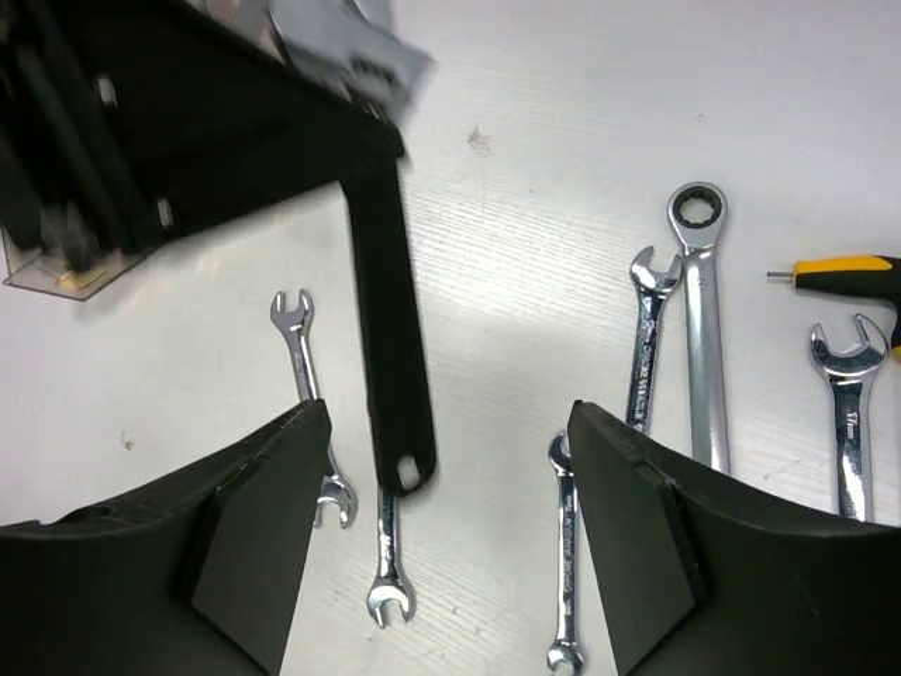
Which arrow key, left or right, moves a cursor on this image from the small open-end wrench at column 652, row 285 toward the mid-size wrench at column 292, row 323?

Left.

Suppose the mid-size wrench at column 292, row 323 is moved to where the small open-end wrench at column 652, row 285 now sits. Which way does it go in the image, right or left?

Right.

